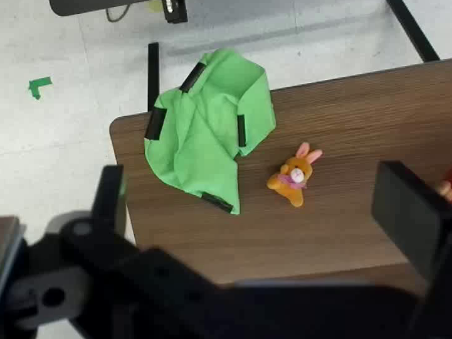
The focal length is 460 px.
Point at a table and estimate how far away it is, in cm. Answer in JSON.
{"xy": [368, 116], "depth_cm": 64.3}
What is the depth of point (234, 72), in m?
0.661
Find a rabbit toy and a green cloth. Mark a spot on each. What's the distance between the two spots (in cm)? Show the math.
Rabbit toy: pixel (294, 172), depth ≈ 64.6 cm
Green cloth: pixel (206, 135), depth ≈ 66.1 cm
Difference in the image plane ≈ 13.3 cm
Depth difference = 66.1 − 64.6 = 1.5 cm
Total distance = √(difference in the image plane² + depth difference²) = √(13.3² + 1.5²) = 13.4 cm
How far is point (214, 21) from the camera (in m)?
1.355
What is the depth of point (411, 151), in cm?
64.7
